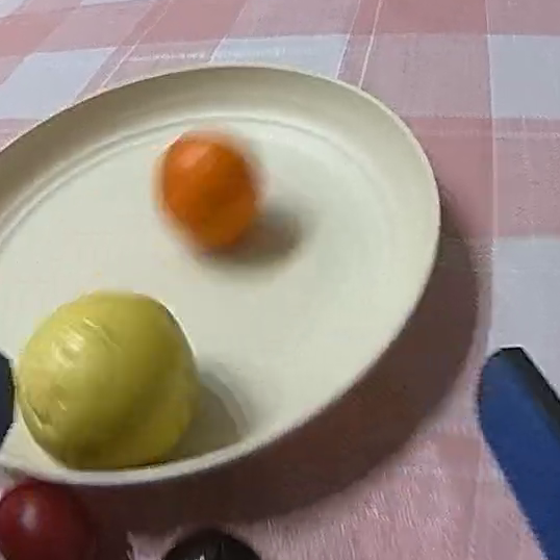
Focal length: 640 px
Prompt: Suppose I flip the picture like a mirror. Where does the small orange at (209, 189) land relative to the yellow fruit at (108, 380): right or left?
Response: left

Prompt: If you number the objects in this photo along a horizontal line so that the yellow fruit at (108, 380) gets a larger number than the small orange at (209, 189), do you start counting from the left or right?
Response: right

Prompt: In pixel coordinates where y counts downward from the top row, which of the yellow fruit at (108, 380) or the small orange at (209, 189) has the smaller y value?
Response: the small orange

